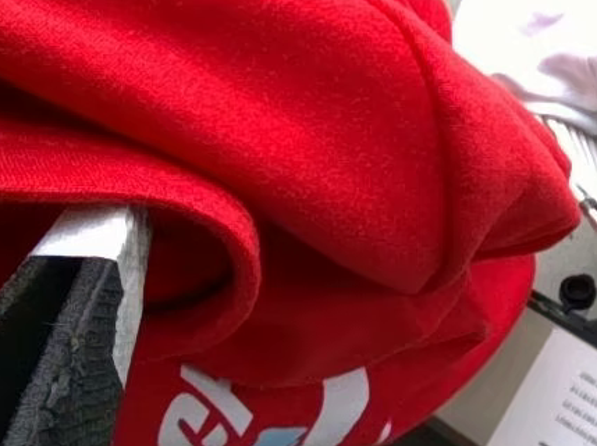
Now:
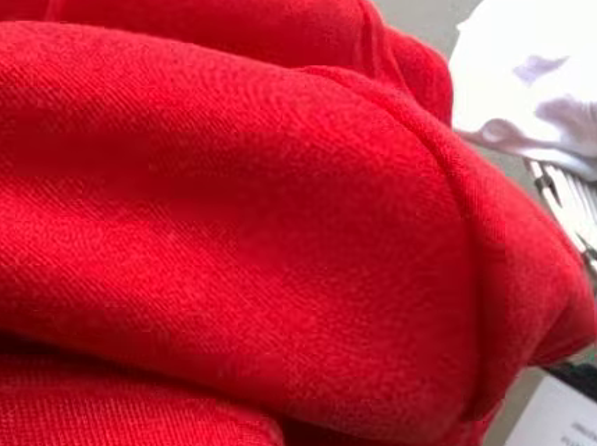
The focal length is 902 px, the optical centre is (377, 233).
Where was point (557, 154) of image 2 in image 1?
[560, 109]
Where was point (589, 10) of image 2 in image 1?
out of view
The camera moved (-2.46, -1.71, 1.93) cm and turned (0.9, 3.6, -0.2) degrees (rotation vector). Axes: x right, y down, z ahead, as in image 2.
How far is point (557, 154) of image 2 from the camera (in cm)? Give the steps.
In image 1: (560, 109)
Lens distortion: small
With the camera's turn undone = (560, 109) rotated by (-0.9, -3.6, 0.2) degrees = (502, 125)
Shift in x = 502 - 557 = -55 px
Pixels from centre = 502 - 377 = 125 px
Depth = (focal length × move right - pixels from centre × move ahead) / shift = (902 × (-2.46) - 125 × 1.93) / (-55) = (-2218.92 - 241.25) / (-55) = -2460.17 / (-55) = 44.7 cm
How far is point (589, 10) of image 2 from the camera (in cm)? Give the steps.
In image 1: out of view, so can't triangulate
Estimated depth ≈ 42.0 cm
